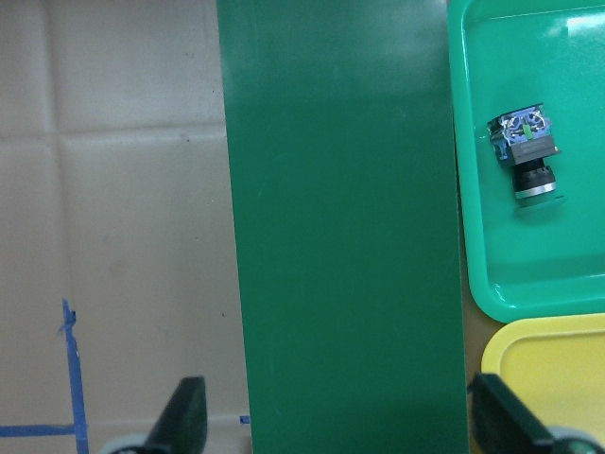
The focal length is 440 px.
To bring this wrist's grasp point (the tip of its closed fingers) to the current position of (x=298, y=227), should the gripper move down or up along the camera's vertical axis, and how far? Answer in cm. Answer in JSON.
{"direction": "up", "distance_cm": 5.8}

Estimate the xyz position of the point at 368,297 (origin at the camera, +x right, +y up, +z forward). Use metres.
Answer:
(0.040, -0.049, 0.293)

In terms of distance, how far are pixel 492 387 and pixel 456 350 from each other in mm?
171

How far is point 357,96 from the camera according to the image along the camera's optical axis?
0.930 feet

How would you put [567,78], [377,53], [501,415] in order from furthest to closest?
[567,78], [377,53], [501,415]

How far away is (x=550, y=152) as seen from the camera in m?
0.33

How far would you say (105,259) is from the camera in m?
0.36

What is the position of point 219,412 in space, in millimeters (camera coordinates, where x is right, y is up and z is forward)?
(-75, -161, 372)

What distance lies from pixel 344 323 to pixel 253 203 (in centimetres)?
10.0

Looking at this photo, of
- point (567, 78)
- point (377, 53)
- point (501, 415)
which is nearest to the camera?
point (501, 415)

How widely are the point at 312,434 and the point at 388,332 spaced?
88mm

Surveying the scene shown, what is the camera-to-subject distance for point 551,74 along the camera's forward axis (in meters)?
0.35

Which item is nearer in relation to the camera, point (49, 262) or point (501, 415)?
point (501, 415)

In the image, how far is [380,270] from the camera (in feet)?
0.96

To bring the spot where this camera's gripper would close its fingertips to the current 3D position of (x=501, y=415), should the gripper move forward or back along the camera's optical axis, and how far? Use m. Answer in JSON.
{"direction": "back", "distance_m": 0.036}

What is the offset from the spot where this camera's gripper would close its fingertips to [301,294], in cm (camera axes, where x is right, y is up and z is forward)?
(-1.6, 1.3, 13.4)

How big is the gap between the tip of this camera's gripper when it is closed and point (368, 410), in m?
0.16

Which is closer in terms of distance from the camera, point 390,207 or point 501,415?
point 501,415

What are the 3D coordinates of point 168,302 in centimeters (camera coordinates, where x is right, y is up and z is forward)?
(-11.7, -6.6, 36.7)

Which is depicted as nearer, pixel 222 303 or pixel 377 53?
pixel 377 53

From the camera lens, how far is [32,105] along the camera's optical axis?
358 millimetres

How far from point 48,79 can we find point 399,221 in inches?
12.00

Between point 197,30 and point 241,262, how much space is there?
7.76 inches

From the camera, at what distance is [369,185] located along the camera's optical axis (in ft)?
0.94

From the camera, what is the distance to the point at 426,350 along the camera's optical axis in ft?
0.97

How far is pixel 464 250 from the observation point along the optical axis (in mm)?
339

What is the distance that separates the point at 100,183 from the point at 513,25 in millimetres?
360
